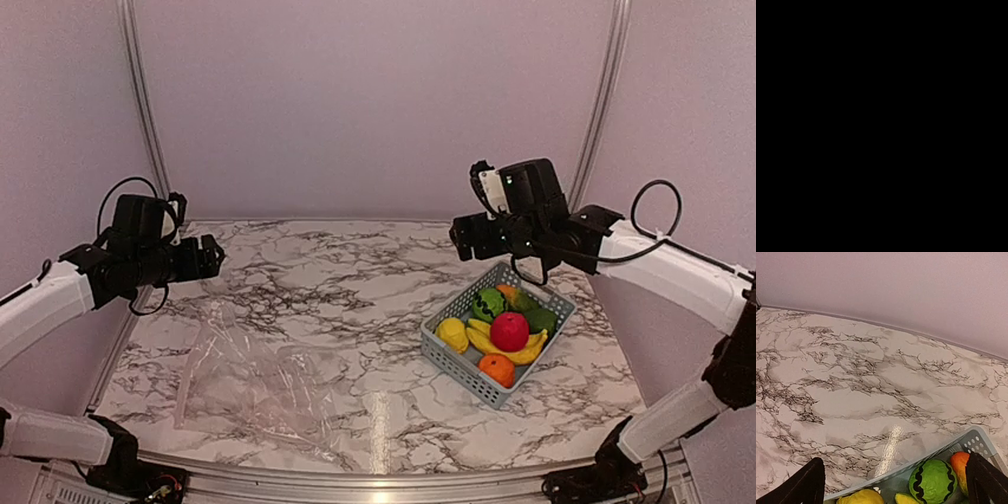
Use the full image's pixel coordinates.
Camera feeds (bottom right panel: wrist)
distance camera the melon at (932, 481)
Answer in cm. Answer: It's about 23.0 cm away.
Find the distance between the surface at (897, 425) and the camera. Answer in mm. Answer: Roughly 362 mm from the viewpoint.
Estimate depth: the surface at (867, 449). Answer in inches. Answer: Roughly 13.3 in from the viewpoint.
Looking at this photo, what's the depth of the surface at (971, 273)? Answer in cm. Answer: 32.6 cm from the camera.
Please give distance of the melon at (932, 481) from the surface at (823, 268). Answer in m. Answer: I'd say 0.577 m.
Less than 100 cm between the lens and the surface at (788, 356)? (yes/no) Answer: yes
